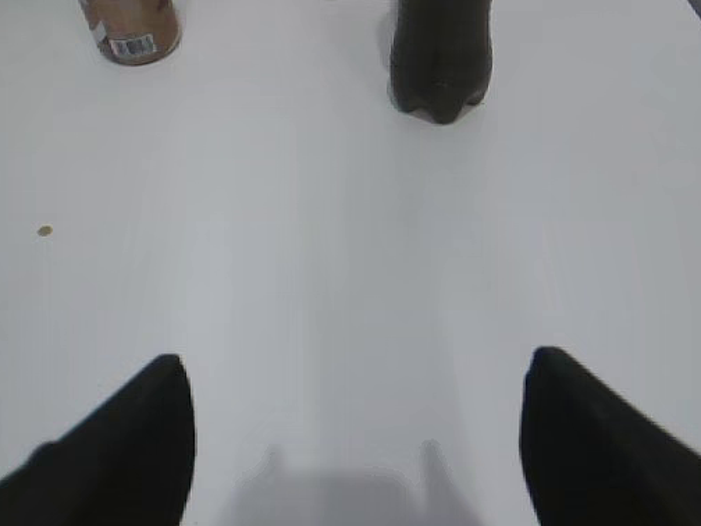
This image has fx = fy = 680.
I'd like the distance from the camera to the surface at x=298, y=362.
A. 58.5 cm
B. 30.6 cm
B
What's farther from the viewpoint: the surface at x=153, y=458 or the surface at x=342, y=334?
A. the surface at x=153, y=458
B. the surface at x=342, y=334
B
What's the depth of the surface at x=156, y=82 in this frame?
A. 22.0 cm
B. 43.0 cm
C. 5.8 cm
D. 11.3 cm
B
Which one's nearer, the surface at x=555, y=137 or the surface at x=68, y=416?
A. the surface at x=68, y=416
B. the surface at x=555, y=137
A
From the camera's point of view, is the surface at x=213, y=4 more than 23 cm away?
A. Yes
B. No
A
